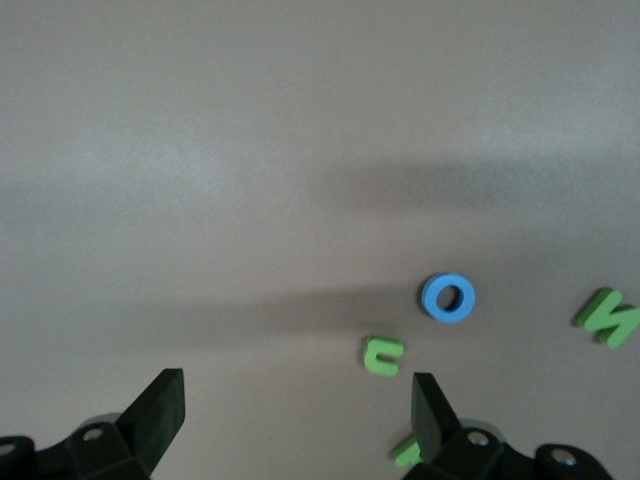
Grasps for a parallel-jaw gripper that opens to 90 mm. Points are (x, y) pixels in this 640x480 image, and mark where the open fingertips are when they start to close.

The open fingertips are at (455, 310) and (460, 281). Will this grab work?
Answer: No

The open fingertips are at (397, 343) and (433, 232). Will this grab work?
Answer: No

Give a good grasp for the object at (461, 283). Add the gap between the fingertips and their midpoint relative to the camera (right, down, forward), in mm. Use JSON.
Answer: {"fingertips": [[416, 322], [474, 266]], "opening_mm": 54, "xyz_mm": [81, 34, 258]}

